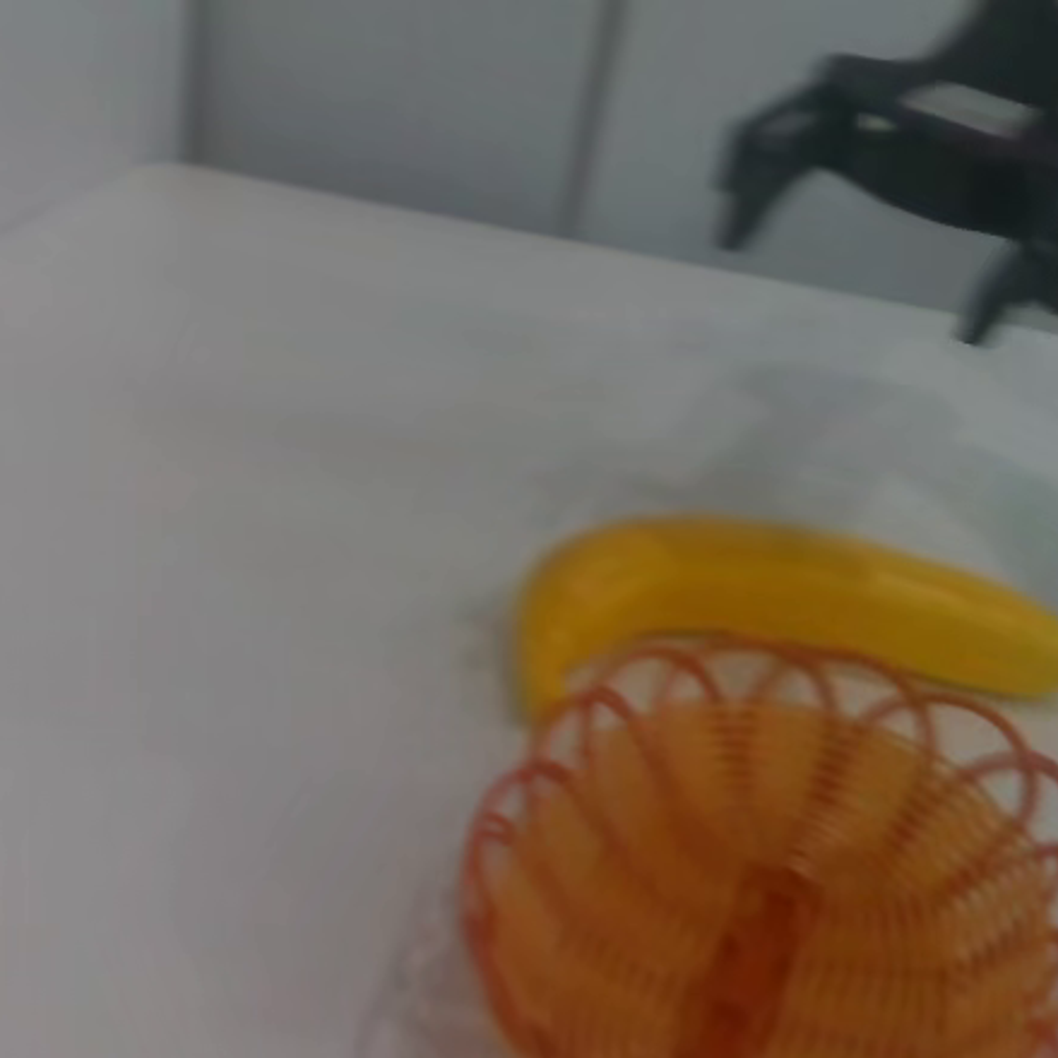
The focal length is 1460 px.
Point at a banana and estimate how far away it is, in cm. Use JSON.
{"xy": [782, 590], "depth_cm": 45.0}
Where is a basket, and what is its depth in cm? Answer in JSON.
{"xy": [501, 866], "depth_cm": 31.5}
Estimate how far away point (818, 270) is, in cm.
79.5
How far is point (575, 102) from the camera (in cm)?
79.0
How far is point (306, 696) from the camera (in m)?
0.42
